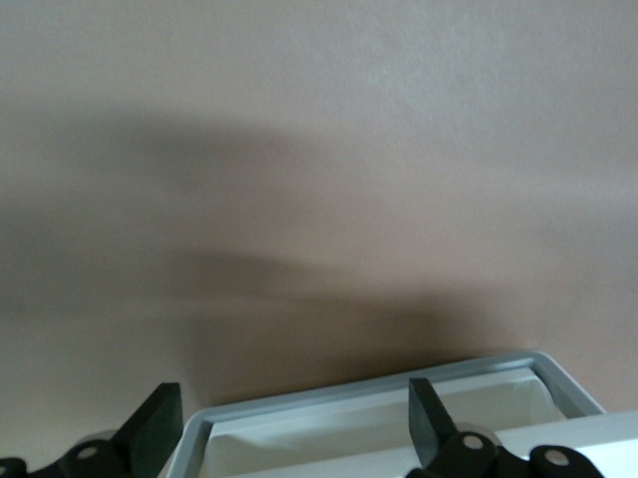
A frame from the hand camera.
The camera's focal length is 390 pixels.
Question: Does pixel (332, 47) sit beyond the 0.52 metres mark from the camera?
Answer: No.

